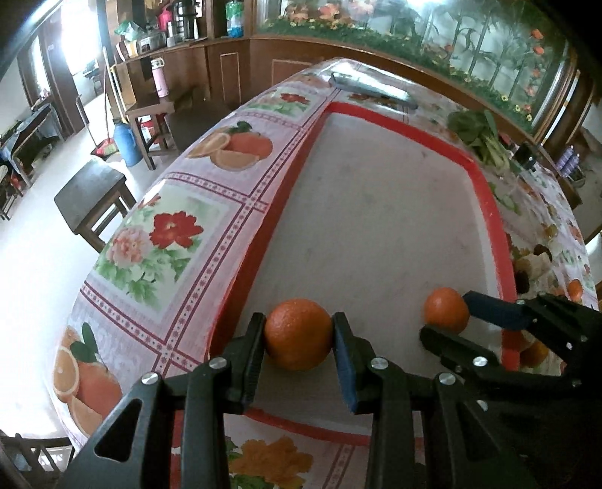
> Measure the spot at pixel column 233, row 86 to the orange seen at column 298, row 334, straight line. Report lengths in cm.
144.2 cm.
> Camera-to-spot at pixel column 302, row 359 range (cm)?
9.8 cm.
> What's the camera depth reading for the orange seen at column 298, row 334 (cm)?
9.7 cm.
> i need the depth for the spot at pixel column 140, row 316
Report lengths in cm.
11.8 cm.
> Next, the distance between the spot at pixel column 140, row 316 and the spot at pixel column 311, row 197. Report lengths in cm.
15.0 cm.
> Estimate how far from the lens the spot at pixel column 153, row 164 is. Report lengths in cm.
117.7 cm.
